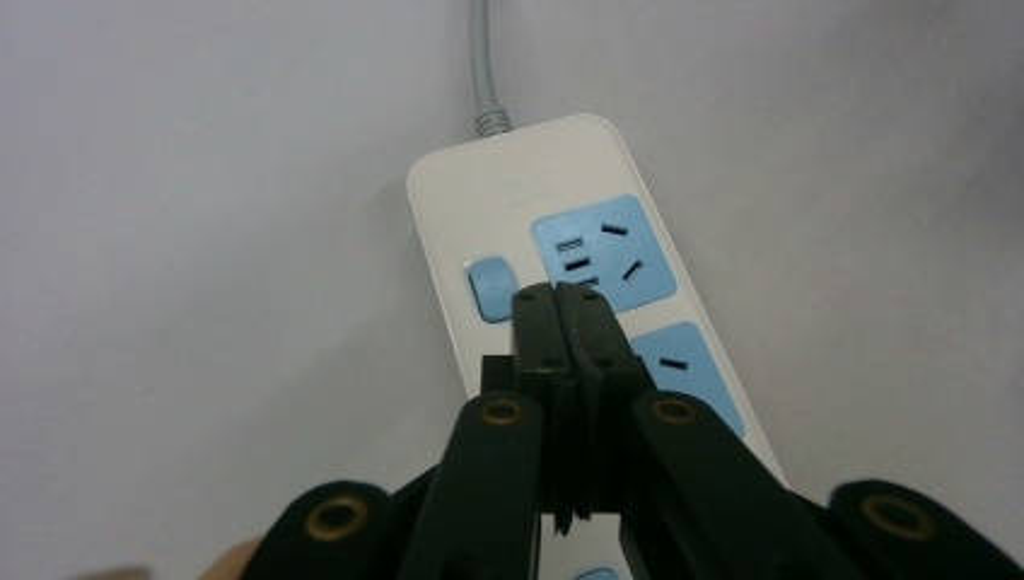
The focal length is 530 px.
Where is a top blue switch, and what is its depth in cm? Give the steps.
Pixel: (491, 279)
Edge pixels: (485, 258), (505, 320)
Size in the image = √((505 - 485)² + (320 - 258)²) = 65 px
Actual size ≈ 1.9 cm
Depth = focal length × actual size / size in the image = 530 × 1.9 / 65 = 15.5 cm
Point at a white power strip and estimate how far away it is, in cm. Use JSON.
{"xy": [534, 211], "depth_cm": 15.9}
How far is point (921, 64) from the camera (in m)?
0.221
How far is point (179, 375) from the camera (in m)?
0.167
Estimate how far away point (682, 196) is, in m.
0.196
